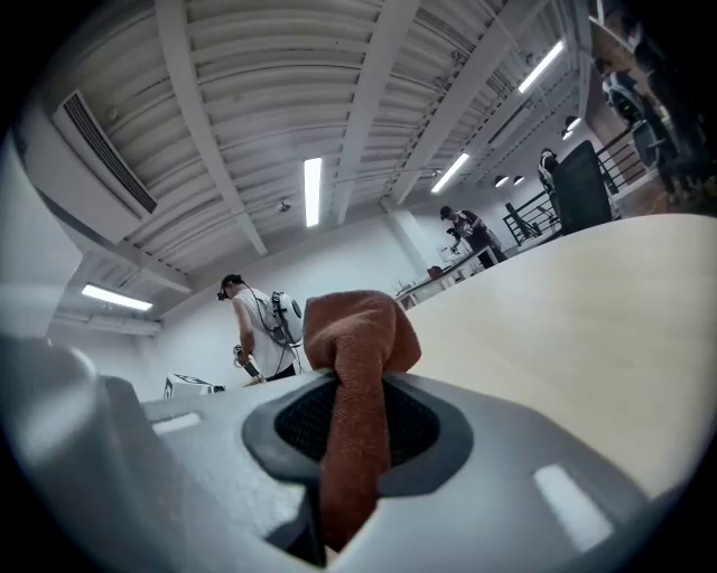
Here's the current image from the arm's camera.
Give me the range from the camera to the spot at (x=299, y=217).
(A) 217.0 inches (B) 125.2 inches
B
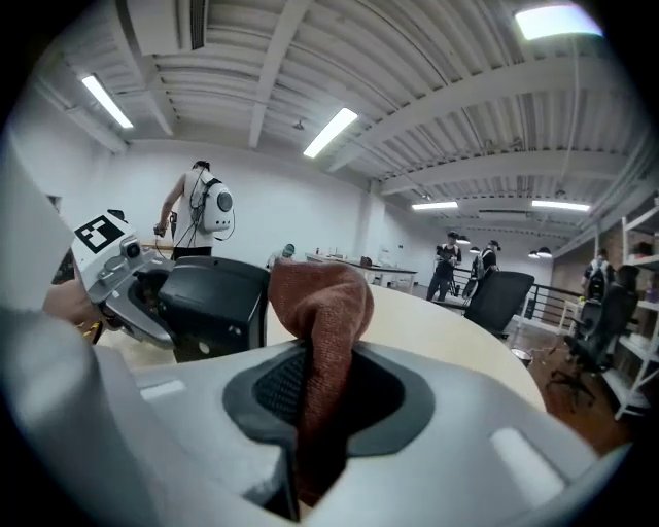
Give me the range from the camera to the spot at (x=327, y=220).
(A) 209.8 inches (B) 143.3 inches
B
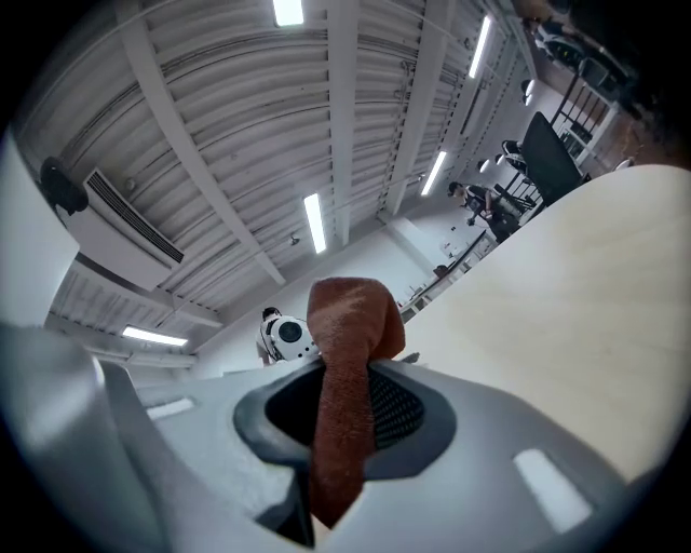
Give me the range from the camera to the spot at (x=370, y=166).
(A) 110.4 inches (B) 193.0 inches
A
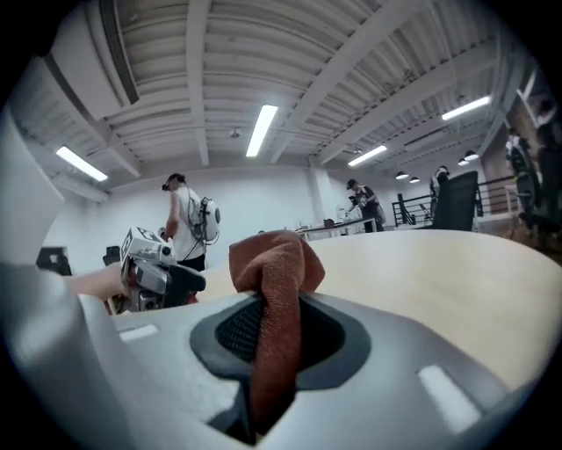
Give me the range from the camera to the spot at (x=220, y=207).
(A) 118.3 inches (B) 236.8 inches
A
